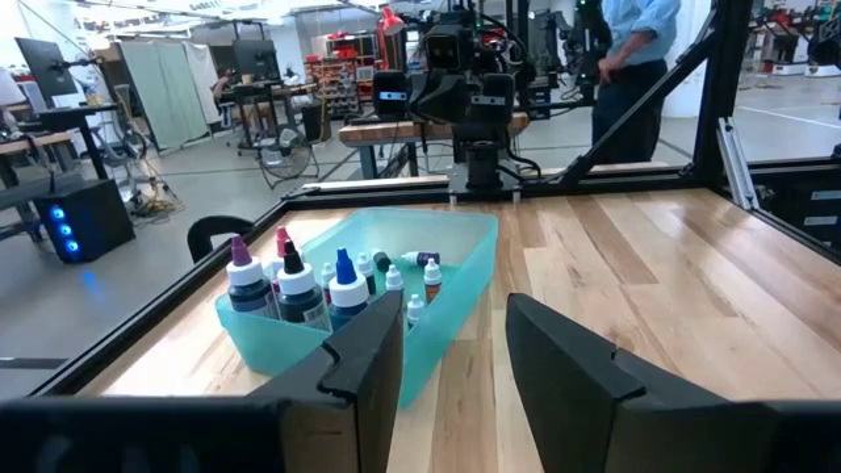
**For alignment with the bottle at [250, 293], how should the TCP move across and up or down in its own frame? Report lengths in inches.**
Shift 6.1 inches to the left and 4.1 inches down.

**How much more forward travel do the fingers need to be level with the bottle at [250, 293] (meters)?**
Looks like 0.218 meters.

